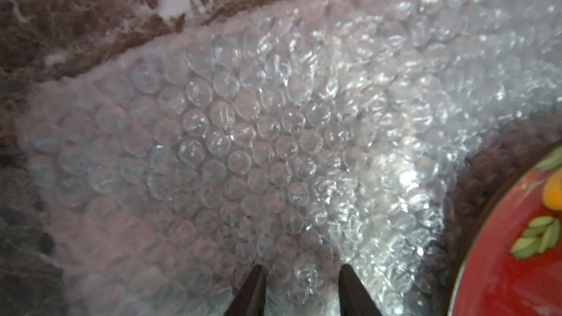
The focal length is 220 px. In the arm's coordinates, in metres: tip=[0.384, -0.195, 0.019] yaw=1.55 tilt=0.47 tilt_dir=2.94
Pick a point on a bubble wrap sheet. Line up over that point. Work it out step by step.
Bubble wrap sheet: at (275, 139)
Where the gripper would land: (301, 271)
Error right in the picture ≈ -0.010 m
Error up in the picture ≈ 0.057 m
Picture right, in the arm's axes = (cos(yaw), sin(yaw)) = (cos(1.55), sin(1.55)) = (0.021, 1.000)
Picture up, in the arm's axes = (-sin(yaw), cos(yaw)) = (-1.000, 0.021)
Move = error right × picture right + error up × picture up = -0.010 × (0.021, 1.000) + 0.057 × (-1.000, 0.021) = (-0.057, -0.009) m
Target = tip + move = (0.384, -0.195) + (-0.057, -0.009) = (0.327, -0.204) m
Distance to move = √((-0.057)² + (-0.009)²) = 0.058 m
Already lined up (within 0.02 m)? 0.058 ≥ 0.02, so no
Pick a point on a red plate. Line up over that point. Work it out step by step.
Red plate: at (533, 297)
Where the gripper would land: (301, 271)
Error right in the picture ≈ 0.108 m
Error up in the picture ≈ -0.013 m
Picture right, in the arm's axes = (cos(yaw), sin(yaw)) = (cos(1.55), sin(1.55)) = (0.021, 1.000)
Picture up, in the arm's axes = (-sin(yaw), cos(yaw)) = (-1.000, 0.021)
Move = error right × picture right + error up × picture up = 0.108 × (0.021, 1.000) + (-0.013) × (-1.000, 0.021) = (0.015, 0.108) m
Target = tip + move = (0.384, -0.195) + (0.015, 0.108) = (0.399, -0.087) m
Distance to move = √(0.015² + 0.108²) = 0.109 m
Already lined up (within 0.02 m)? 0.109 ≥ 0.02, so no
